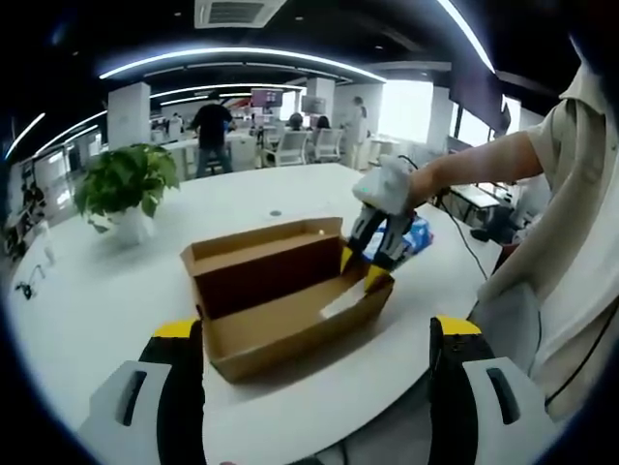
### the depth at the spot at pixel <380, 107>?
4.76 m

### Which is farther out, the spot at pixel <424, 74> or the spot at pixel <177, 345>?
the spot at pixel <424, 74>

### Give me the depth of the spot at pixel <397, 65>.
3.37 m

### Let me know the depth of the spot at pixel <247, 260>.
0.32 m

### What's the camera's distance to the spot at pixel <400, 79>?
4.08 m

